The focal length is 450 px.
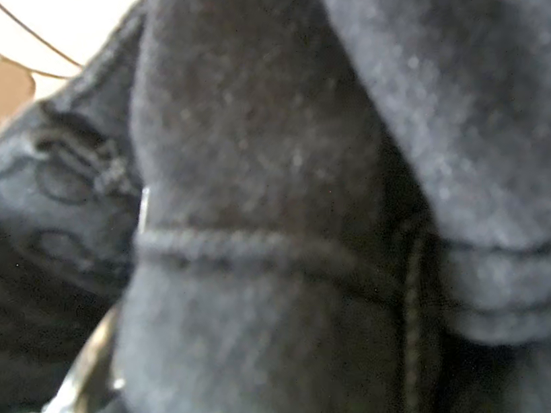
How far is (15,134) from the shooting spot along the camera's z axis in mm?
87

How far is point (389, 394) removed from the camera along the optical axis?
0.066 metres

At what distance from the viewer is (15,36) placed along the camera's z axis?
1.559 ft

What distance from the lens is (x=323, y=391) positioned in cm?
6.1

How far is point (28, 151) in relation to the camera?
0.286 ft

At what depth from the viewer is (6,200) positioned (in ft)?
0.308

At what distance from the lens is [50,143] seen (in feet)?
0.282

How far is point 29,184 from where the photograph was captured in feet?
0.300
